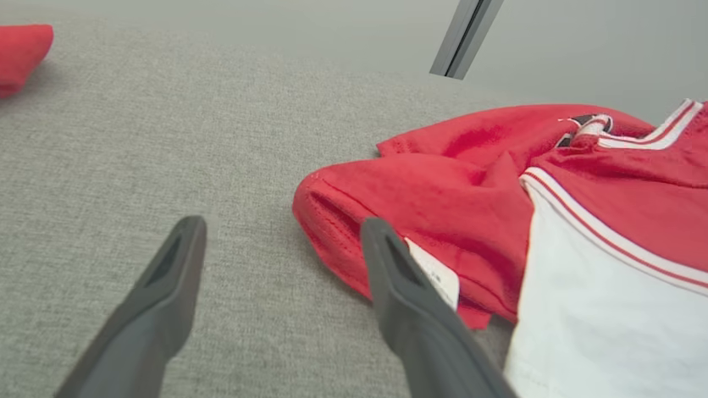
(1) Under 20 in from the camera, the spot at (x=252, y=81)? (yes/no)
Solution: Yes.
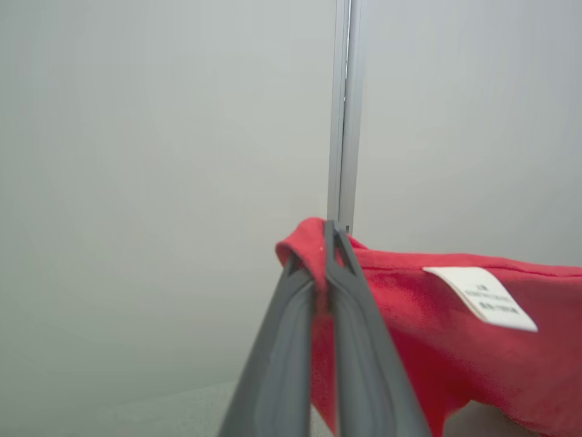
(2) Under 50 in from the camera, the spot at (x=161, y=320)? (yes/no)
Solution: Yes.
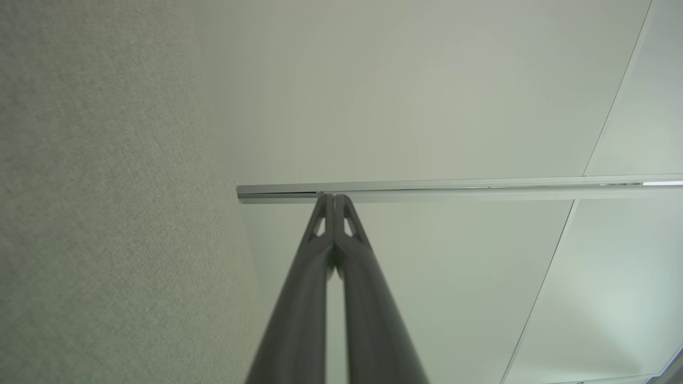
(3) Under 10 in from the camera, the spot at (x=244, y=61)? (yes/no)
Solution: No.
